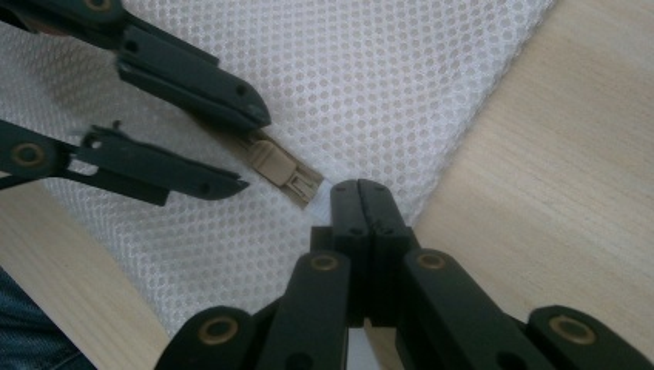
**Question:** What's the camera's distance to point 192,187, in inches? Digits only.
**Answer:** 4

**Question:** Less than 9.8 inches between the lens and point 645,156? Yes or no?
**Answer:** yes

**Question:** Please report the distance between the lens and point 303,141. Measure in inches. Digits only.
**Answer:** 5

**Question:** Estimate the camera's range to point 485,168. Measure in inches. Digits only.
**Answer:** 4

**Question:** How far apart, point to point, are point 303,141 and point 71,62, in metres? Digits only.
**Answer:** 0.11

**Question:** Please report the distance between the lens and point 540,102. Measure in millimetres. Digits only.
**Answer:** 107

